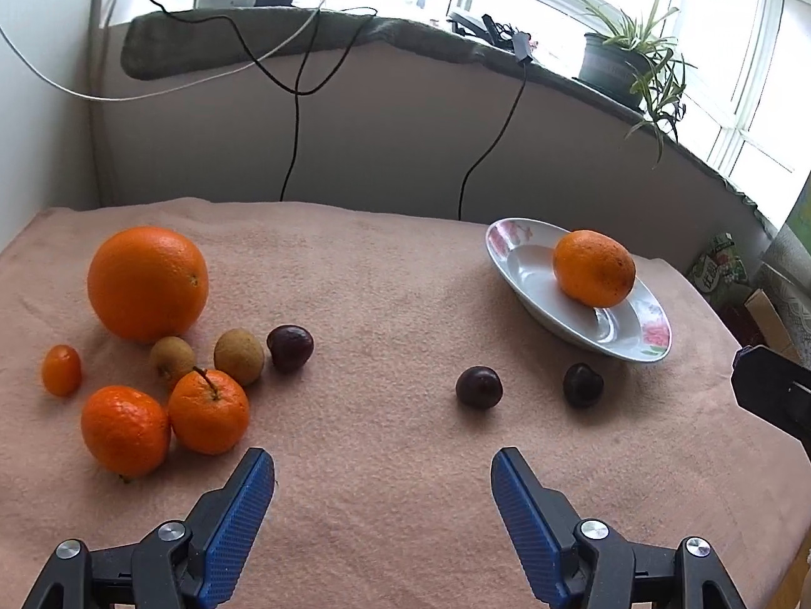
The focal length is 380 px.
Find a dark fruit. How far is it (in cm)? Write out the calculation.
Location: (478, 387)
Edges: (458, 379), (502, 394)
Size in pixels = sqrt((502 - 458)^2 + (394 - 379)^2) = 46 px
Actual size: about 2.5 cm
Distance = focal length * actual size / size in pixels = 380 * 2.5 / 46 = 20.7 cm
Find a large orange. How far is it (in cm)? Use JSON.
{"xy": [148, 282], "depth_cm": 15.9}
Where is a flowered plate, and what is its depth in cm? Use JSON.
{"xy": [631, 330], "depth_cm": 27.3}
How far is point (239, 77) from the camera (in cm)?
32.7
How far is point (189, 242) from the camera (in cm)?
18.1
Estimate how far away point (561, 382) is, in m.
0.233
